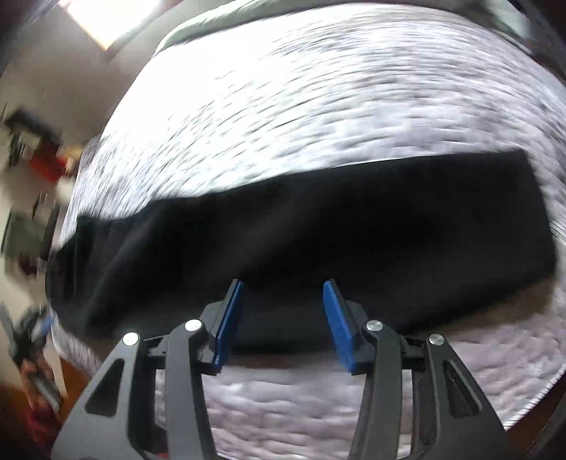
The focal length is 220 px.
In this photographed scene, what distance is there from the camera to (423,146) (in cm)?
15.1

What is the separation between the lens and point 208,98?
0.312m

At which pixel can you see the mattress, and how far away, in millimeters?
[283, 105], 228 millimeters

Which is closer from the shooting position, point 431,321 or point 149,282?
point 431,321

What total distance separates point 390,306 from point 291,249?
8.2 centimetres

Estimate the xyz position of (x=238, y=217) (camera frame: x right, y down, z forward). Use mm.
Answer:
(-39, -13, 182)

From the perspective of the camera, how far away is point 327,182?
0.535 ft

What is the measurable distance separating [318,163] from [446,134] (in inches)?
5.17

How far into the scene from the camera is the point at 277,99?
0.777 ft

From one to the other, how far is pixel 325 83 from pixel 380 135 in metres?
0.112

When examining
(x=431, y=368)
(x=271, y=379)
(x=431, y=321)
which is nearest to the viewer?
(x=431, y=368)

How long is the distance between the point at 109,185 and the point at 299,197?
1.419 ft

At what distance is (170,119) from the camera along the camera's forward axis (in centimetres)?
34.7

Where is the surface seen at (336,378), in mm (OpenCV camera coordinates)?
(38, 104, 127)

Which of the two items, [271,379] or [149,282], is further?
[149,282]

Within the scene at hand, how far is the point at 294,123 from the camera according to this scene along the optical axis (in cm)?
21.0

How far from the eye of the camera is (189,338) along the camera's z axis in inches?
2.67

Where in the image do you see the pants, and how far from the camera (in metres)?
[318, 226], 0.156 metres

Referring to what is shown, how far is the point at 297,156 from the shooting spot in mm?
195
